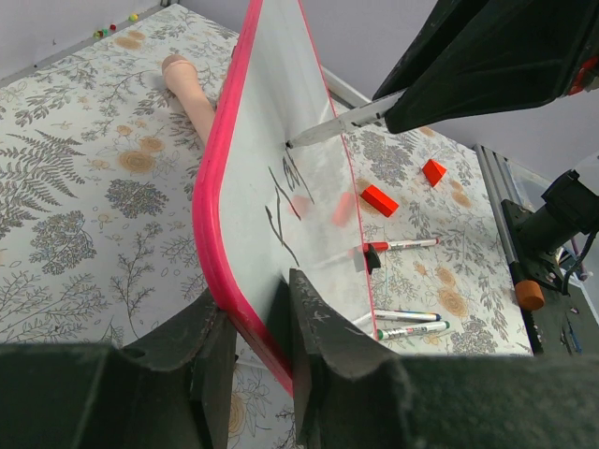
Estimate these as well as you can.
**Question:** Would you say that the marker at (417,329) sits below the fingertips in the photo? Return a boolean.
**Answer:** True

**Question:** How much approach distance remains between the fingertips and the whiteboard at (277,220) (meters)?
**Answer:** 0.023

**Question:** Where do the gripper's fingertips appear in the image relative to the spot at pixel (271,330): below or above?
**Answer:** Above

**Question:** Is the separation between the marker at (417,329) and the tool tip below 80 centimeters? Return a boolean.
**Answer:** True

